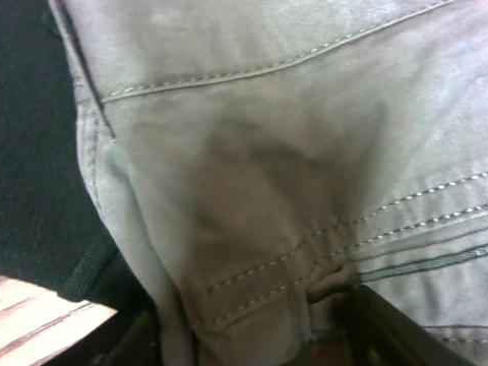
the dark cloth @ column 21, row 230 side-to-side offset from the gripper axis:
Left: 71 mm
the dark cloth forward separation from the fingertips along the approach axis:
10 mm
Cam-frame TCP up/down to face the dark cloth:
Up
